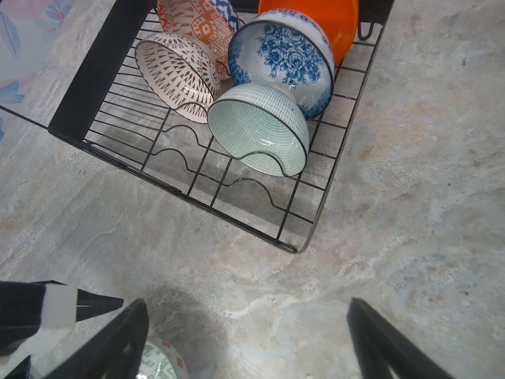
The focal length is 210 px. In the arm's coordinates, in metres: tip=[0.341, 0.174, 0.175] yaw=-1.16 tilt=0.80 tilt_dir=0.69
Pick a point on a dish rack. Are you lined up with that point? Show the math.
Dish rack: at (99, 72)
Spot straight below the gripper: (285, 278)
Offset right in the picture: about -0.292 m
Offset up in the picture: about 0.305 m
Picture right, in the arm's axes = (cos(yaw), sin(yaw)) = (cos(-1.16), sin(-1.16)) = (0.399, -0.917)
Picture up, in the arm's axes = (-sin(yaw), cos(yaw)) = (0.917, 0.399)
Move = offset right * picture right + offset up * picture up = -0.292 * (0.399, -0.917) + 0.305 * (0.917, 0.399) = (0.163, 0.389) m
New position = tip + move = (0.341, 0.174) + (0.163, 0.389) = (0.504, 0.563) m
Length of the move = sqrt(0.163^2 + 0.389^2) = 0.422 m
Lined up (within 0.02 m)? 0.422 >= 0.02, so no
